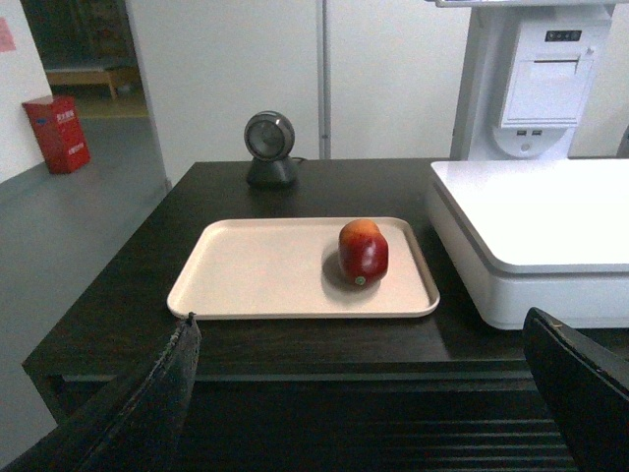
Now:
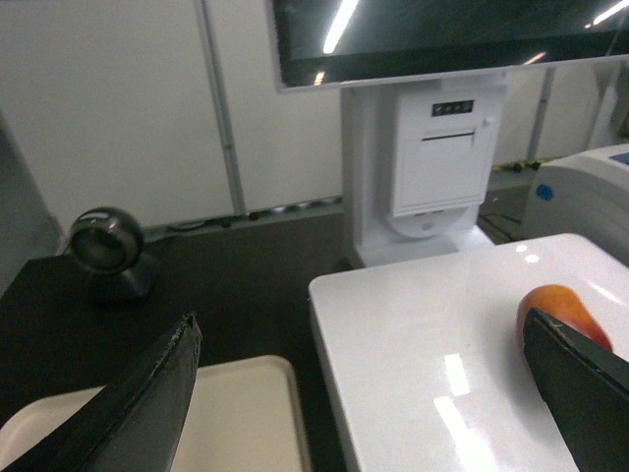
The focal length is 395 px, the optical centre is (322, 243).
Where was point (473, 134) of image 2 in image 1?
[577, 61]
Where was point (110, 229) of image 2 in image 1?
[277, 124]
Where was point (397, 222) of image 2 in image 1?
[501, 139]
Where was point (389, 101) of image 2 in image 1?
[513, 28]
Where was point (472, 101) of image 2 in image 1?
[580, 32]
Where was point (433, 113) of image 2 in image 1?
[546, 39]
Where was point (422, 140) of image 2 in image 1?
[534, 61]
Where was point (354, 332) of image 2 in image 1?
[468, 185]
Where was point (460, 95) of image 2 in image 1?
[570, 25]
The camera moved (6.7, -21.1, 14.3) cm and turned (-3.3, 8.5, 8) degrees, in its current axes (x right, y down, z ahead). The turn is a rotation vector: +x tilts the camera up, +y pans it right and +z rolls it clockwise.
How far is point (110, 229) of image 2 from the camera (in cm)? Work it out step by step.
Match in image 1: (277, 124)
Lens distortion: small
With the camera's turn undone = (277, 124) rotated by (3.3, -8.5, -8) degrees = (196, 107)
Disparity in y = 107 - 229 = -122 px
Pixels from centre = 107 - 243 = -136 px
Depth = (focal length * move down - pixels from centre * move ahead) / disparity = (395 * (-21.1) - (-136) * 14.3) / (-122) = (-8334.5 - (-1944.8)) / (-122) = -6389.7 / (-122) = 52.4 cm
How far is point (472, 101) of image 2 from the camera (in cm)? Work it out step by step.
Match in image 1: (580, 32)
Lens distortion: small
With the camera's turn undone = (580, 32) rotated by (3.3, -8.5, -8) degrees = (480, -10)
Disparity in y = -10 - 101 = -111 px
Pixels from centre = -10 - 243 = -253 px
Depth = (focal length * move down - pixels from centre * move ahead) / disparity = (395 * (-21.1) - (-253) * 14.3) / (-111) = (-8334.5 - (-3617.9)) / (-111) = -4716.6 / (-111) = 42.5 cm
